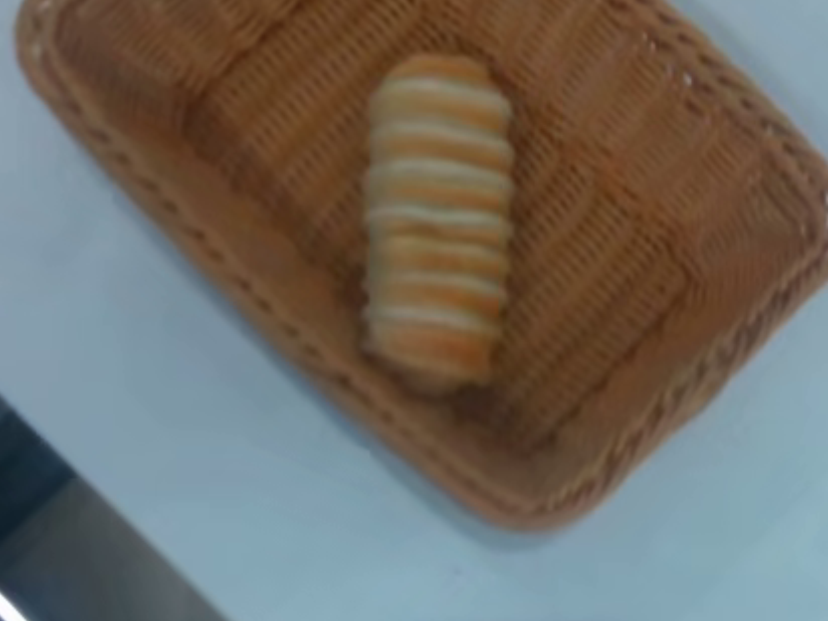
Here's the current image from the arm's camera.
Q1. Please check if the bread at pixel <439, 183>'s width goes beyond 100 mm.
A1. nope

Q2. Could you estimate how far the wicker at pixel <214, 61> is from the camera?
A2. 55.3 cm

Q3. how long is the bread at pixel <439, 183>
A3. 14.4 cm

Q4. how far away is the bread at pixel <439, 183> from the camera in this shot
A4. 50.5 cm

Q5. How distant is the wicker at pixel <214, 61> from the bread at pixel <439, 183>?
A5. 13.0 cm

